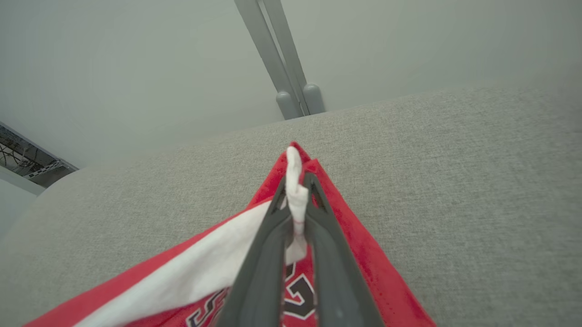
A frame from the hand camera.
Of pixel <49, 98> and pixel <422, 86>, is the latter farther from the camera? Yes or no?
no
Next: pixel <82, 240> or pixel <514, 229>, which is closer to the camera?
pixel <514, 229>
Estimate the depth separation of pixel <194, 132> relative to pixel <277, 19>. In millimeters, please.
253 mm
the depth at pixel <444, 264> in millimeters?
127 mm
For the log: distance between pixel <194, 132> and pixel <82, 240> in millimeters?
454 mm
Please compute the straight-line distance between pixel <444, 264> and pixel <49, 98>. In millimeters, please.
959 mm
